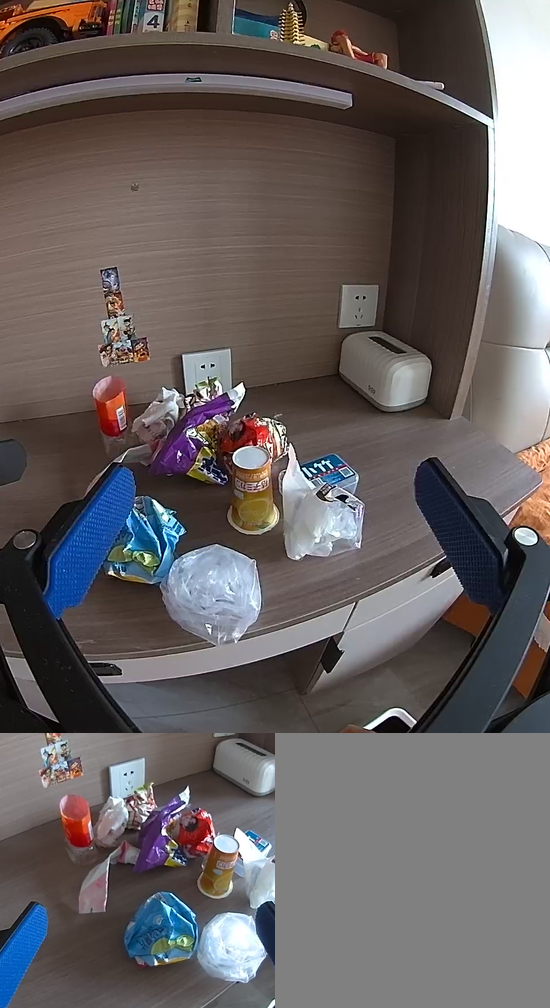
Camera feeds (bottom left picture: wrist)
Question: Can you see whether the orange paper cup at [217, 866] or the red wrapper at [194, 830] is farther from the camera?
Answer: red wrapper

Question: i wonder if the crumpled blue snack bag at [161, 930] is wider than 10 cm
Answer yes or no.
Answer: No.

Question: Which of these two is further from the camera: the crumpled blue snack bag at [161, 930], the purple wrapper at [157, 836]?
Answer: purple wrapper

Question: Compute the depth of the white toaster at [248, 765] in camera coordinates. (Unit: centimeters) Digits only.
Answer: 56.4

